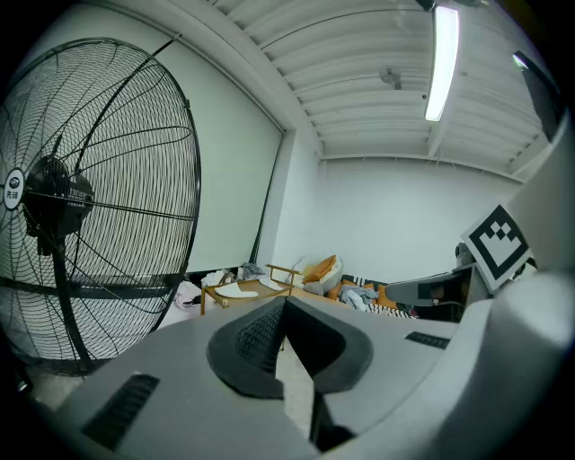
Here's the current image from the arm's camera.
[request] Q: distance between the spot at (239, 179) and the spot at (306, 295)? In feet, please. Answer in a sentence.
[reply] The distance from the spot at (239, 179) to the spot at (306, 295) is 4.8 feet.
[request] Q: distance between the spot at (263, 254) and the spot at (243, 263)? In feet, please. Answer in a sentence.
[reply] The distance from the spot at (263, 254) to the spot at (243, 263) is 0.9 feet.
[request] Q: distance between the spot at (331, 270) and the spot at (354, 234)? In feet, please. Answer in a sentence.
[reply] The distance from the spot at (331, 270) to the spot at (354, 234) is 2.6 feet.
